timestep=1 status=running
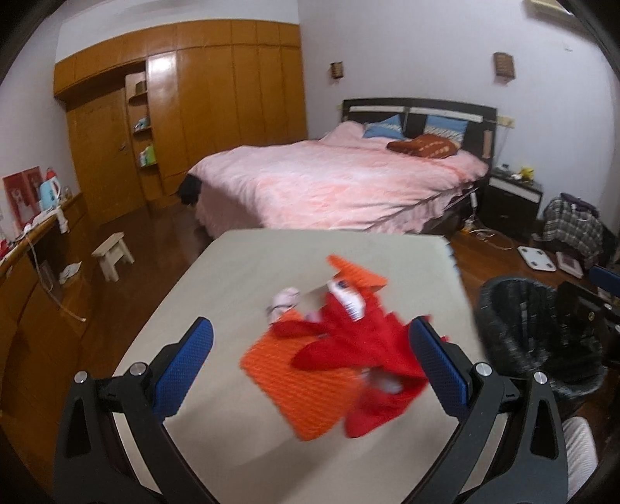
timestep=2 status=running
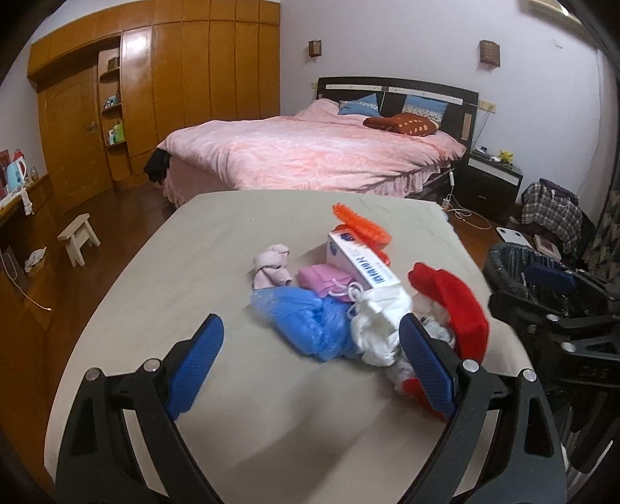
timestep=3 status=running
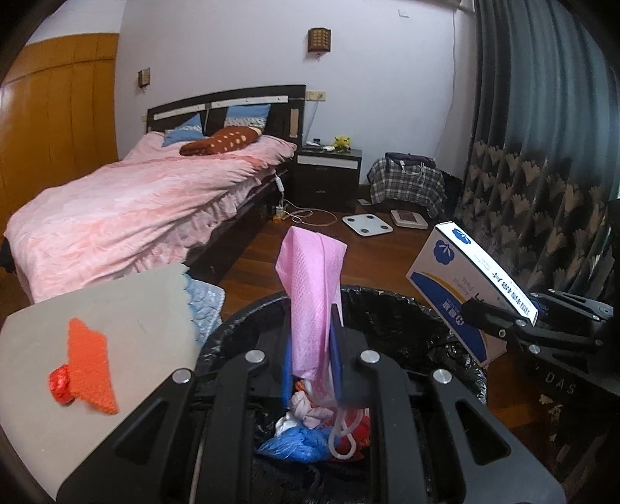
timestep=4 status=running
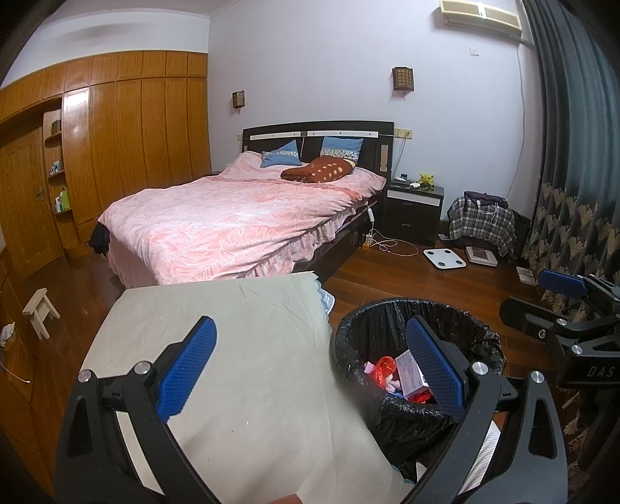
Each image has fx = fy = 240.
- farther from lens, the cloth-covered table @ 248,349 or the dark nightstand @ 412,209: dark nightstand
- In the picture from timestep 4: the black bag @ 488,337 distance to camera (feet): 1.2
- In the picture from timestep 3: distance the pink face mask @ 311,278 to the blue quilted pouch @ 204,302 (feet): 1.4
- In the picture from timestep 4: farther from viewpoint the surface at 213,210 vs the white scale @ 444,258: white scale @ 444,258
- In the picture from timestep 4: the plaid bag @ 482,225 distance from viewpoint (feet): 5.3
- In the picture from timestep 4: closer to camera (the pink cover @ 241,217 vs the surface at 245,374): surface at 245,374
